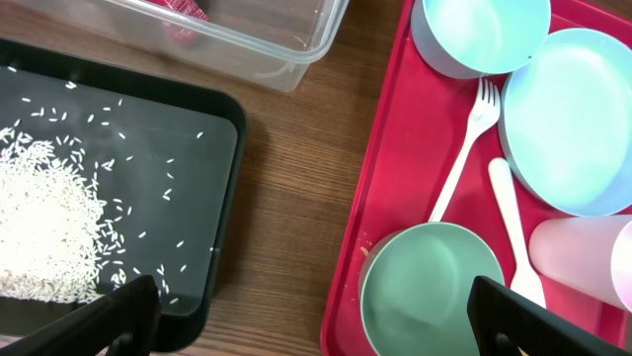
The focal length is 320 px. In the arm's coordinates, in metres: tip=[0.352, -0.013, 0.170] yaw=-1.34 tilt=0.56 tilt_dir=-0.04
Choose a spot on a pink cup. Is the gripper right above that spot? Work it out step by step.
Pink cup: at (580, 246)
Going straight down, the gripper lands at: (279, 234)
Offset right in the picture: about 0.237 m
Offset up in the picture: about -0.005 m
Picture right, in the arm's axes = (cos(yaw), sin(yaw)) = (cos(-1.34), sin(-1.34)) = (0.229, -0.973)
Picture up, in the arm's axes = (-sin(yaw), cos(yaw)) = (0.973, 0.229)
Move = offset right * picture right + offset up * picture up = 0.237 * (0.229, -0.973) + (-0.005) * (0.973, 0.229) = (0.049, -0.232) m
Goal = tip + move = (0.352, -0.013) + (0.049, -0.232) = (0.401, -0.245) m
Length of the move = sqrt(0.049^2 + (-0.232)^2) = 0.237 m
Lined up (within 0.02 m)? 0.237 >= 0.02, so no
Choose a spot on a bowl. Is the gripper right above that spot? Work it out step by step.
Bowl: at (479, 38)
Going straight down, the gripper lands at: (279, 234)
Offset right in the picture: about 0.188 m
Offset up in the picture: about 0.190 m
Picture right, in the arm's axes = (cos(yaw), sin(yaw)) = (cos(-1.34), sin(-1.34)) = (0.229, -0.973)
Picture up, in the arm's axes = (-sin(yaw), cos(yaw)) = (0.973, 0.229)
Move = offset right * picture right + offset up * picture up = 0.188 * (0.229, -0.973) + 0.190 * (0.973, 0.229) = (0.228, -0.139) m
Goal = tip + move = (0.352, -0.013) + (0.228, -0.139) = (0.580, -0.152) m
Length of the move = sqrt(0.228^2 + (-0.139)^2) = 0.267 m
Lined up (within 0.02 m)? 0.267 >= 0.02, so no
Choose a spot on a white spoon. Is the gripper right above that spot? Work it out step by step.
White spoon: at (525, 283)
Going straight down, the gripper lands at: (279, 234)
Offset right in the picture: about 0.232 m
Offset up in the picture: about -0.045 m
Picture right, in the arm's axes = (cos(yaw), sin(yaw)) = (cos(-1.34), sin(-1.34)) = (0.229, -0.973)
Picture up, in the arm's axes = (-sin(yaw), cos(yaw)) = (0.973, 0.229)
Move = offset right * picture right + offset up * picture up = 0.232 * (0.229, -0.973) + (-0.045) * (0.973, 0.229) = (0.009, -0.236) m
Goal = tip + move = (0.352, -0.013) + (0.009, -0.236) = (0.361, -0.249) m
Length of the move = sqrt(0.009^2 + (-0.236)^2) = 0.236 m
Lined up (within 0.02 m)? 0.236 >= 0.02, so no
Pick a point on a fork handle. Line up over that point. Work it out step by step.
Fork handle: at (437, 213)
Going straight down, the gripper lands at: (279, 234)
Offset right in the picture: about 0.141 m
Offset up in the picture: about 0.020 m
Picture right, in the arm's axes = (cos(yaw), sin(yaw)) = (cos(-1.34), sin(-1.34)) = (0.229, -0.973)
Picture up, in the arm's axes = (-sin(yaw), cos(yaw)) = (0.973, 0.229)
Move = offset right * picture right + offset up * picture up = 0.141 * (0.229, -0.973) + 0.020 * (0.973, 0.229) = (0.052, -0.133) m
Goal = tip + move = (0.352, -0.013) + (0.052, -0.133) = (0.404, -0.146) m
Length of the move = sqrt(0.052^2 + (-0.133)^2) = 0.143 m
Already lined up (within 0.02 m)? 0.143 >= 0.02, so no
